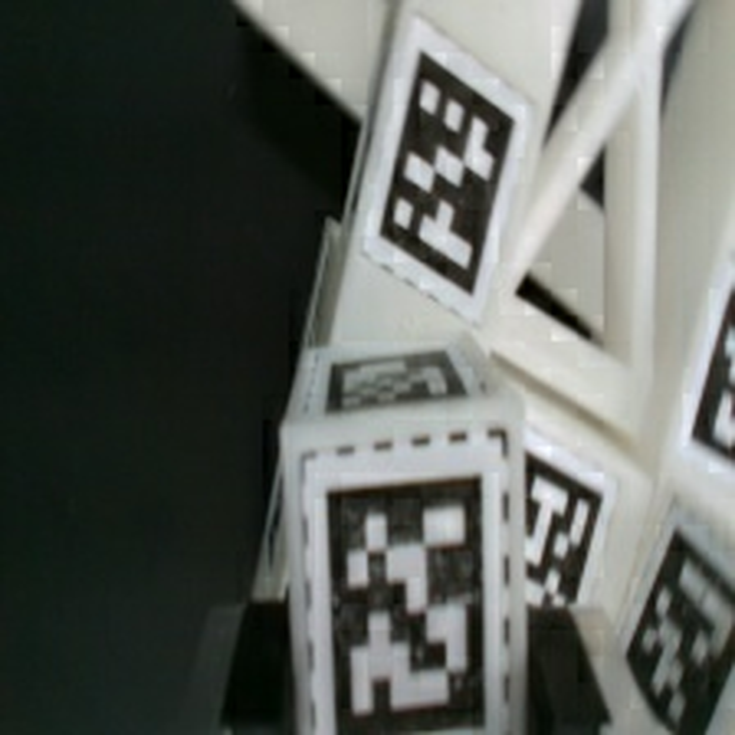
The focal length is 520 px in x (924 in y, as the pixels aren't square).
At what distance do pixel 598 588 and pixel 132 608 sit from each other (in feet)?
0.561

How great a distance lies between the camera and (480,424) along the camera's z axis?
6.7 cm

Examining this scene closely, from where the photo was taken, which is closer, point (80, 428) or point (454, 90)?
point (454, 90)

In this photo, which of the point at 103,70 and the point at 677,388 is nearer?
the point at 677,388

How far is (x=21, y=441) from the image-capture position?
192mm

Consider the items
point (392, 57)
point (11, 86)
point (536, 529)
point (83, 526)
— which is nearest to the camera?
point (392, 57)

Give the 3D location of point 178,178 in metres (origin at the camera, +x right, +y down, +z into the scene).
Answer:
(-0.069, -0.037, 0.186)

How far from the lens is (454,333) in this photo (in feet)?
0.354

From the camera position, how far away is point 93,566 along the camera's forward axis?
20.1 centimetres

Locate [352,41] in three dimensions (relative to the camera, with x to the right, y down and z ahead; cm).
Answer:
(-0.6, -5.4, 15.5)

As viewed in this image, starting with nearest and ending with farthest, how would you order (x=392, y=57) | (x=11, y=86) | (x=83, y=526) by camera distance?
(x=392, y=57) < (x=11, y=86) < (x=83, y=526)

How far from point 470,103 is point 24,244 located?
16.3 cm

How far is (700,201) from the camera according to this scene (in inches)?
4.69

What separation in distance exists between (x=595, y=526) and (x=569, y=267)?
7.0cm

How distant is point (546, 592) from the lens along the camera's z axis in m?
0.124

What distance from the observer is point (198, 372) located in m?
0.196

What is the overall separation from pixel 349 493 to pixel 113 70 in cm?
15.5

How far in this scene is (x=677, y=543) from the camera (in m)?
0.120

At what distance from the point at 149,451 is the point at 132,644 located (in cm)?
4.7

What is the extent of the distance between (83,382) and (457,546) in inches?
6.73

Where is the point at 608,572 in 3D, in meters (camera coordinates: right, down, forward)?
(0.056, 0.028, 0.124)

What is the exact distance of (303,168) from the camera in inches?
7.47

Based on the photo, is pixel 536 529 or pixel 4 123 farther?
pixel 4 123
